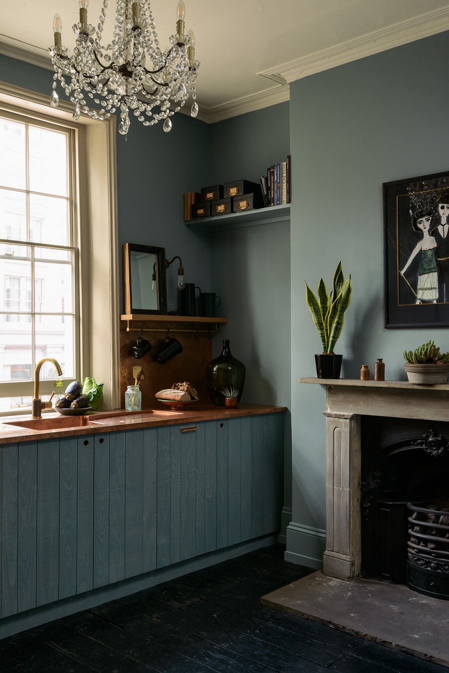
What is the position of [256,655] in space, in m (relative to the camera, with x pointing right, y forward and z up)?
(0.14, 2.52, -1.35)

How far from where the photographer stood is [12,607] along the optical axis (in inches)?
104

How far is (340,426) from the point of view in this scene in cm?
334

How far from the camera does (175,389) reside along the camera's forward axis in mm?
3920

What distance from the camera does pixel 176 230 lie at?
4312mm

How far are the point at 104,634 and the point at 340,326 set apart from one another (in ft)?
6.45

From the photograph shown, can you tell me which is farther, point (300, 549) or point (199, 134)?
point (199, 134)

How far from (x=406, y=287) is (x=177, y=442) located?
1.54 metres

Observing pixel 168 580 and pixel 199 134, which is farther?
pixel 199 134

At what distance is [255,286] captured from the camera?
4266 millimetres

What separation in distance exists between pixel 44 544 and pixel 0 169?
2159mm

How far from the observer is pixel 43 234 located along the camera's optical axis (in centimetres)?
372

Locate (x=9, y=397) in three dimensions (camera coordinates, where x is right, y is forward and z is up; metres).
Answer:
(-1.27, 3.51, -0.36)

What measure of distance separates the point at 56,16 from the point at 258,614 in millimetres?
2732

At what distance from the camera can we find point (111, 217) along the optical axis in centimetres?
385

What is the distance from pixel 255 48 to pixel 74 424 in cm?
245

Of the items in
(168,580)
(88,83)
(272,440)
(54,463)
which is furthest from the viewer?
(272,440)

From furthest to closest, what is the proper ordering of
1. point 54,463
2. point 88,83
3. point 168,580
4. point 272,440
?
point 272,440
point 168,580
point 54,463
point 88,83

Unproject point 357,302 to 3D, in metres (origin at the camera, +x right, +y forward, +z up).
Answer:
(0.77, 3.43, 0.20)

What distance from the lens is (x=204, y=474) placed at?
3.53 m

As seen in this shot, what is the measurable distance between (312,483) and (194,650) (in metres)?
1.35

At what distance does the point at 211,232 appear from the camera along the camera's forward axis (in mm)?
4574

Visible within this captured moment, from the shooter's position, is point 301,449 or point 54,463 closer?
point 54,463
